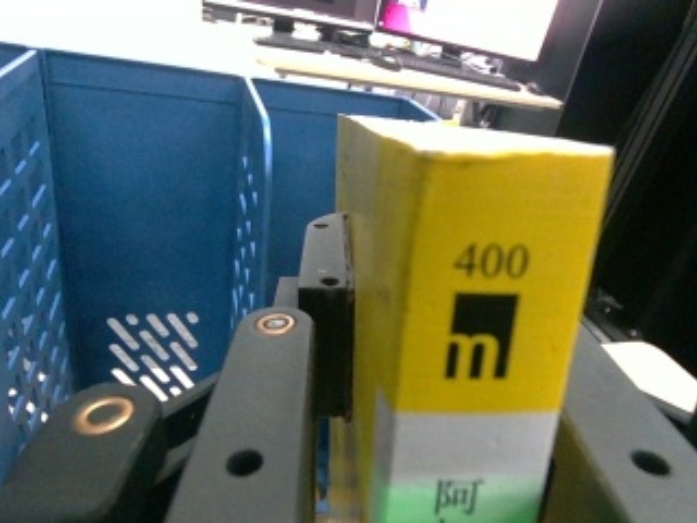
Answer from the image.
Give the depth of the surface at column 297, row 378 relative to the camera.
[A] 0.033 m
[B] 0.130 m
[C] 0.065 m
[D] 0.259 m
C

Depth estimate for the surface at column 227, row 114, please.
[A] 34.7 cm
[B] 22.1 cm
B

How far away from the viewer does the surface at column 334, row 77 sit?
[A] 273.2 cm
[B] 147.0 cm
B

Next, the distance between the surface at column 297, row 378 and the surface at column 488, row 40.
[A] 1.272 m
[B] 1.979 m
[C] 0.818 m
B

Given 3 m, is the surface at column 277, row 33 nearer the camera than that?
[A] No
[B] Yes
B

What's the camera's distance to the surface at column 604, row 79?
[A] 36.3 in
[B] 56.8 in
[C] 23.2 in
B

